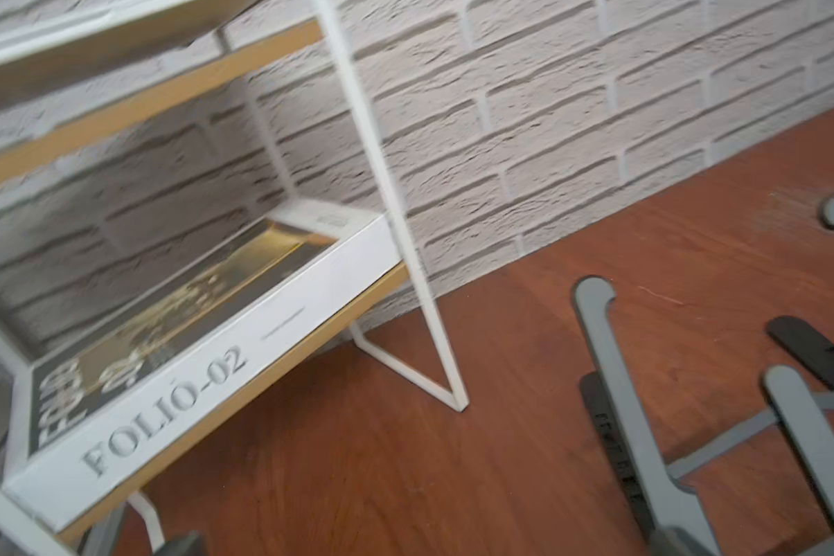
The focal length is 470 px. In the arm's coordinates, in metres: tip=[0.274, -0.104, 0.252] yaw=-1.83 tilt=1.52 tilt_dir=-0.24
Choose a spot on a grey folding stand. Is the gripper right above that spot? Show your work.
Grey folding stand: pixel (832, 464)
Going straight down, the gripper lands: below the image
Gap right in the image ≈ 0.168 m
Gap up in the image ≈ 0.118 m
Image right, in the arm's axes = (cos(yaw), sin(yaw)) = (cos(-1.83), sin(-1.83)) = (-0.256, -0.967)
Image up, in the arm's axes = (-sin(yaw), cos(yaw)) = (0.967, -0.256)
Move = gap right * image right + gap up * image up = 0.168 * (-0.256, -0.967) + 0.118 * (0.967, -0.256) = (0.071, -0.193) m
Target = tip + move = (0.274, -0.104) + (0.071, -0.193) = (0.345, -0.297) m
Distance to move = sqrt(0.071^2 + (-0.193)^2) = 0.206 m
Lined up (within 0.02 m)? 0.206 >= 0.02, so no
